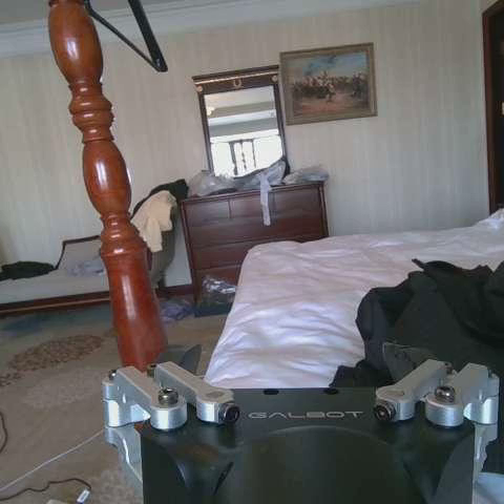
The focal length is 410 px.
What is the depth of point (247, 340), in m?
0.792
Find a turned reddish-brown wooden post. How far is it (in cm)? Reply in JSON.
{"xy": [74, 37], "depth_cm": 69.8}
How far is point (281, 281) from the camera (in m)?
1.198
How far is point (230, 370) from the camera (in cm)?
66.1
